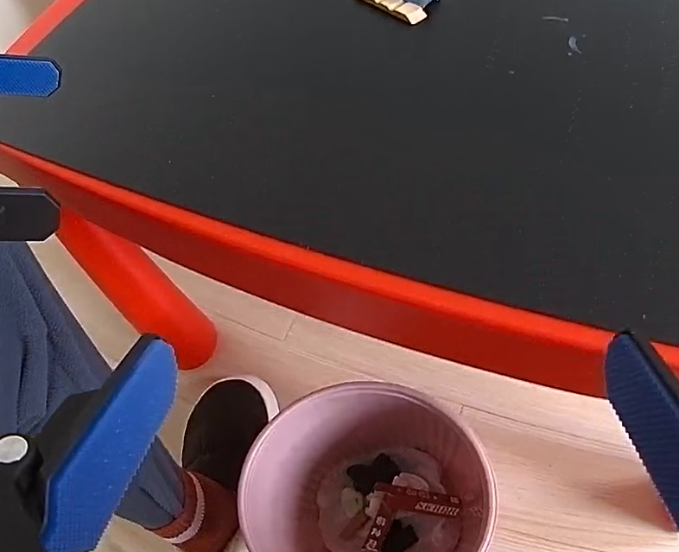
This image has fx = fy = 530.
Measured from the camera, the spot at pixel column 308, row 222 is 21.5 centimetres away.
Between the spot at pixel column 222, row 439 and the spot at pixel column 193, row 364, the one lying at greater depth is the spot at pixel column 193, row 364.
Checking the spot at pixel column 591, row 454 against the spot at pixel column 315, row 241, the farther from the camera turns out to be the spot at pixel column 591, row 454.
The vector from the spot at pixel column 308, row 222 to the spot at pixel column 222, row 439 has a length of 45.5 centimetres.
